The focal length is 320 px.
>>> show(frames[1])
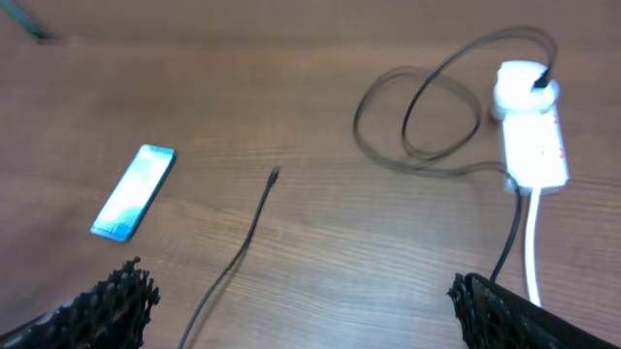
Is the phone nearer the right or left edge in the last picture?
left

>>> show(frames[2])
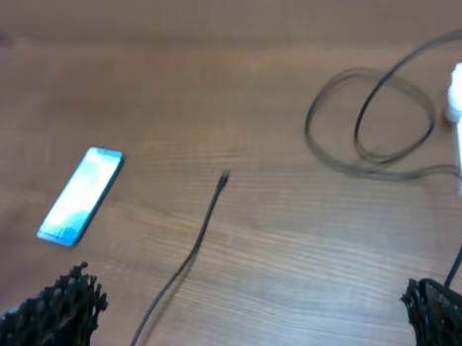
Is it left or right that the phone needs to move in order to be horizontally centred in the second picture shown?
right

